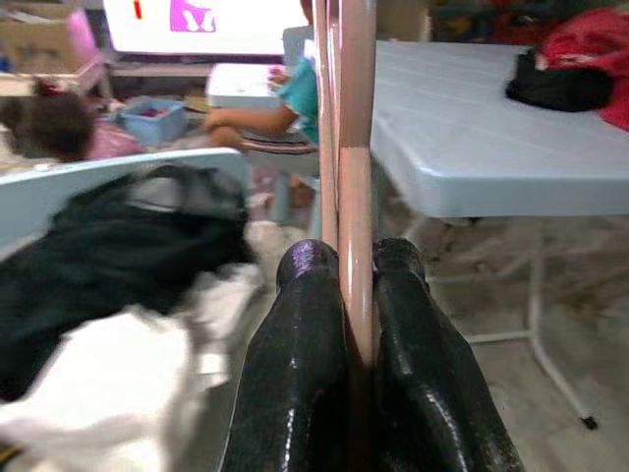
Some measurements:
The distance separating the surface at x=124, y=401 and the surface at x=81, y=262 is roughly 5.4 in.
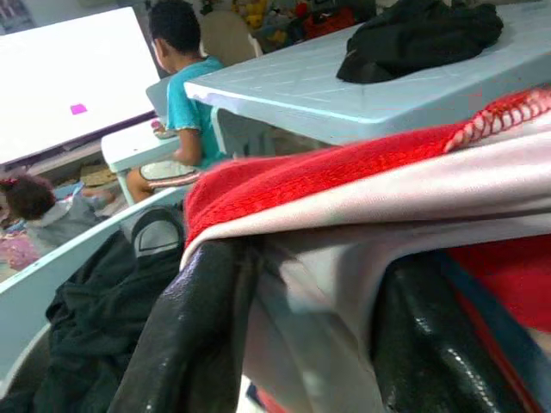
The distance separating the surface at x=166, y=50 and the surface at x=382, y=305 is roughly 49.7 in.
